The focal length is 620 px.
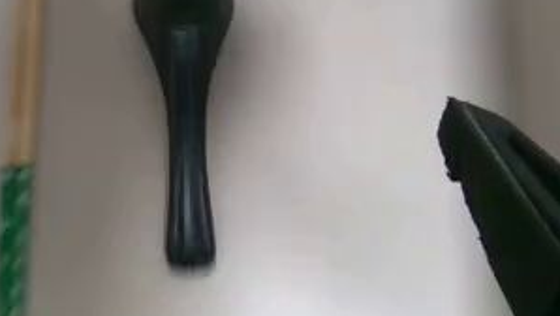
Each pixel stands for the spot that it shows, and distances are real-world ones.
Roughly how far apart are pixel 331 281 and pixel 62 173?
0.14 metres

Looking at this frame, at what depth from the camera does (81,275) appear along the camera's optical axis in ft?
0.91

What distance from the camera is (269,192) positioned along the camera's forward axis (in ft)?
0.97

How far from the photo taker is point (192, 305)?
0.940 feet

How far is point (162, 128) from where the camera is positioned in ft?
0.95

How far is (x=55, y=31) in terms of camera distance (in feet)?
0.91

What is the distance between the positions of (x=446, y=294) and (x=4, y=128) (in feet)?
0.72

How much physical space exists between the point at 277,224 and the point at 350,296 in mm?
47

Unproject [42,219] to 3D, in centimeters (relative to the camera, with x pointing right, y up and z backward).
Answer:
(-11.1, -2.9, -27.5)

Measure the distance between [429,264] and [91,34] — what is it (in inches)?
7.59

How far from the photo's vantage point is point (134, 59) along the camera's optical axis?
287 millimetres

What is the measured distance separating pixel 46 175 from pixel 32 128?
0.02 metres

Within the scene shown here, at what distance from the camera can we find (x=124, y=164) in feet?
0.93

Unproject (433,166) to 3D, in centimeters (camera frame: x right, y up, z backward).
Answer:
(7.1, -0.4, -31.0)

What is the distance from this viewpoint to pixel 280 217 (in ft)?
0.97

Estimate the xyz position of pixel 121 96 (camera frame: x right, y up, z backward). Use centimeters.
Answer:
(-7.6, 2.9, -28.5)

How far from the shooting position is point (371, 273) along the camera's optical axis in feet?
0.99

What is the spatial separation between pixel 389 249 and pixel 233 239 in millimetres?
73
